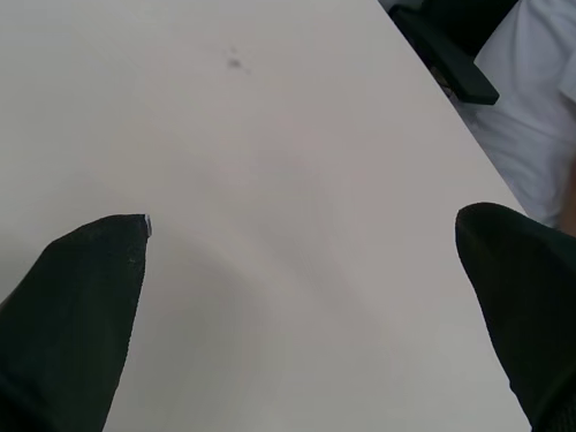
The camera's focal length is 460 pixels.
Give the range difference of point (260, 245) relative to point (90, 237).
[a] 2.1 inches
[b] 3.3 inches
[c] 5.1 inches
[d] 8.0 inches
b
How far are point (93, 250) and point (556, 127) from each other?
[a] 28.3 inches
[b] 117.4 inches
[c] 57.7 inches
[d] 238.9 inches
a
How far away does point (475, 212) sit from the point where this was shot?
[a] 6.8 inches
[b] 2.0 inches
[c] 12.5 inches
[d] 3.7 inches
d
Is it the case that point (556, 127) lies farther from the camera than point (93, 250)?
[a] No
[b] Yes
b
